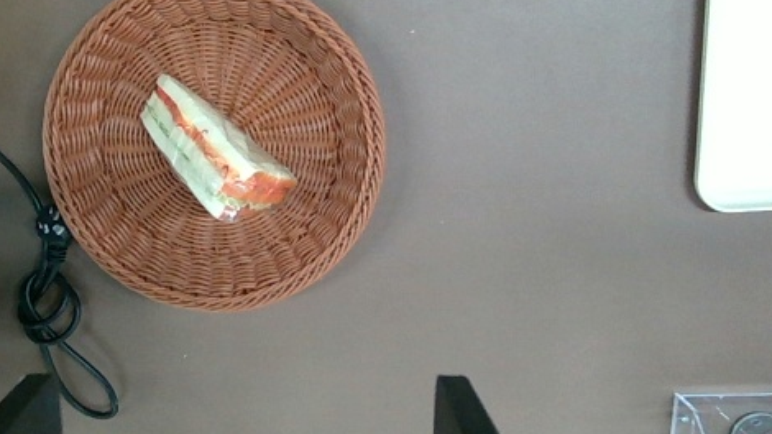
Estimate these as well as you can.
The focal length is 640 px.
Relative to the gripper's fingertips, the basket at (312, 41) is positioned 2.5 cm to the right, 10.6 cm up and 40.0 cm forward.
